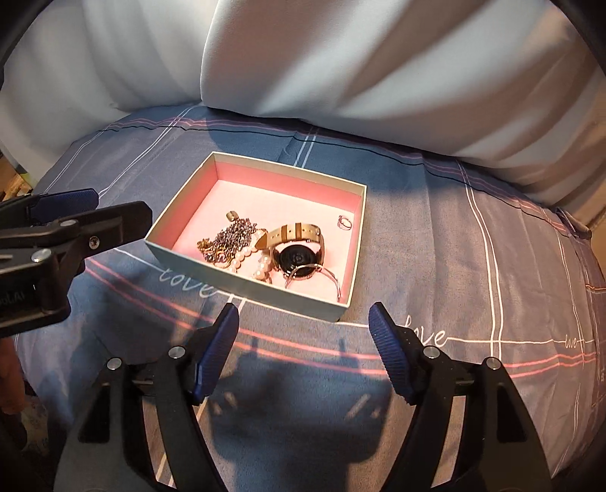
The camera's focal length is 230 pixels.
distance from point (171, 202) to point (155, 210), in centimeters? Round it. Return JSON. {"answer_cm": 8}
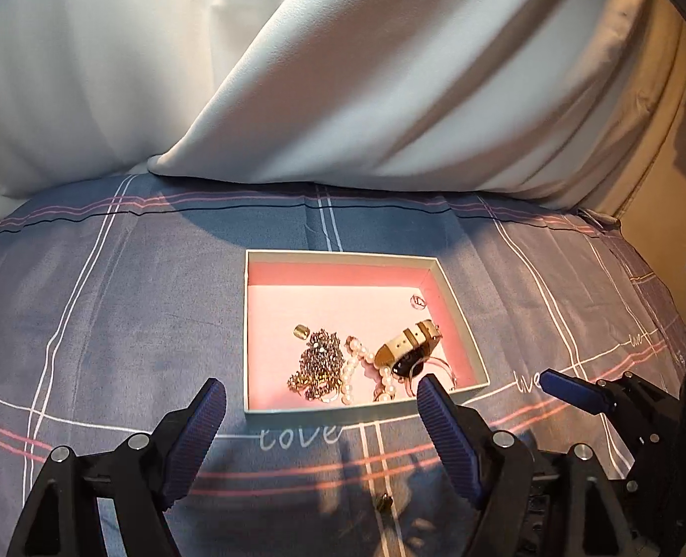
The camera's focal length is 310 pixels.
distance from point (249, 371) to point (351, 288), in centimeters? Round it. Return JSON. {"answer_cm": 14}
